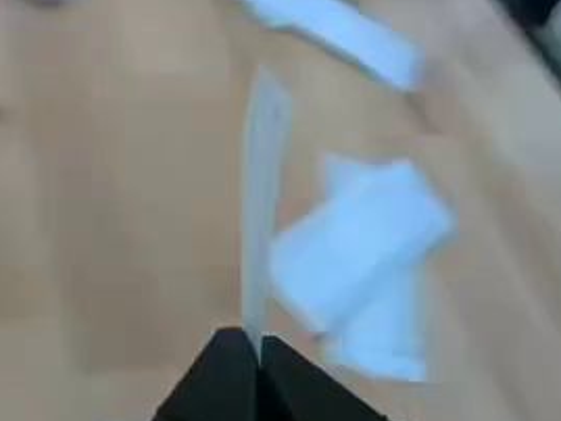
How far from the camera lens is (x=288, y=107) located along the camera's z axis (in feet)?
0.897

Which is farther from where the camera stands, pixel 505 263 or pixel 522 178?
pixel 522 178

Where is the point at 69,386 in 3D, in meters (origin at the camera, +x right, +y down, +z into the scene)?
(-0.055, 0.046, 0.170)

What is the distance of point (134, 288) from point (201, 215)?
1.50 inches

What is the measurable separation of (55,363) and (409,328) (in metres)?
0.118

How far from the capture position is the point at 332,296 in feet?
0.737

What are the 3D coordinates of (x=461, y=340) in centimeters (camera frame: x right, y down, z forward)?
(6.1, 4.5, 23.7)

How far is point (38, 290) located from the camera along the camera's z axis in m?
0.182

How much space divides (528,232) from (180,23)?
166 mm

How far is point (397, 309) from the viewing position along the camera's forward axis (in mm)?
233

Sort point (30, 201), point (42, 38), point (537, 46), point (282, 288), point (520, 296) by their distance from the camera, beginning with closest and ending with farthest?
1. point (30, 201)
2. point (282, 288)
3. point (42, 38)
4. point (520, 296)
5. point (537, 46)

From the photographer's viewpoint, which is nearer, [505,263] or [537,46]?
[505,263]

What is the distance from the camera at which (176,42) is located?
0.270m

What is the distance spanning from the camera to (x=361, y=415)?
7.7 centimetres

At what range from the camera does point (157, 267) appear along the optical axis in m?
0.203

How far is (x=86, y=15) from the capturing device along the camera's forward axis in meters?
0.258

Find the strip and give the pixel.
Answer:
[259,178]

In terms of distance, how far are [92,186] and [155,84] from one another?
0.188 ft
